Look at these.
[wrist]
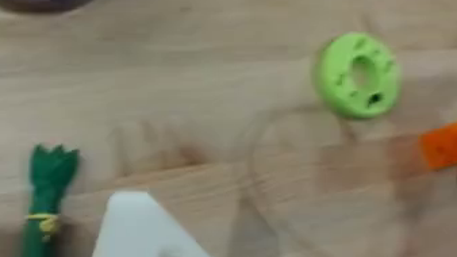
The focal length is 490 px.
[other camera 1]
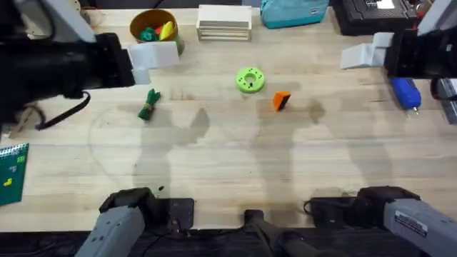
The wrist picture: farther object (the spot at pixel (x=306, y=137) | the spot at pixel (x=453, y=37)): the spot at pixel (x=453, y=37)
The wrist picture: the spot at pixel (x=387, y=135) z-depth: 20.2 in
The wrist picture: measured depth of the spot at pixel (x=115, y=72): 16.7 in
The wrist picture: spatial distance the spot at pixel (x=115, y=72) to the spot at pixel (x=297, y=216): 8.2 in
